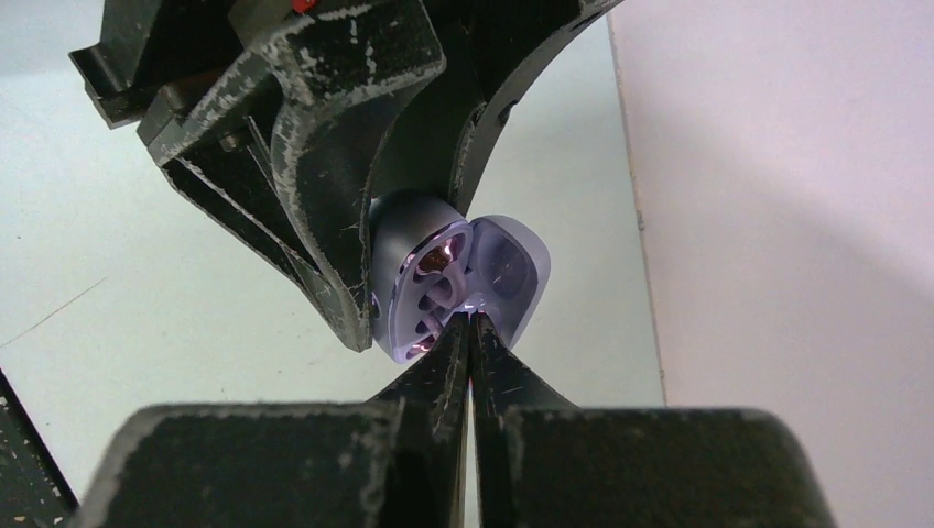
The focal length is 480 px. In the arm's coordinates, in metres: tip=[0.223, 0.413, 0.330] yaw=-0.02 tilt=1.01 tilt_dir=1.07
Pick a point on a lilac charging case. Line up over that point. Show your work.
Lilac charging case: at (455, 264)
Spot straight below the gripper: (252, 273)
Error right in the image ≈ -0.013 m (as if seen from straight overhead; perspective puts the point's pixel right of the landing spot)
Error up in the image ≈ 0.018 m
Image right, in the arm's axes = (cos(yaw), sin(yaw)) = (cos(-0.02), sin(-0.02)) = (1.000, -0.020)
Image up, in the arm's axes = (-sin(yaw), cos(yaw)) = (0.020, 1.000)
Move = error right · image right + error up · image up = -0.013 · (1.000, -0.020) + 0.018 · (0.020, 1.000) = (-0.013, 0.018) m
New position = tip + move = (0.223, 0.413) + (-0.013, 0.018) = (0.210, 0.431) m
Length of the move = √((-0.013)² + 0.018²) = 0.022 m
Lined up before moving (within 0.02 m)? 0.022 ≥ 0.02, so no
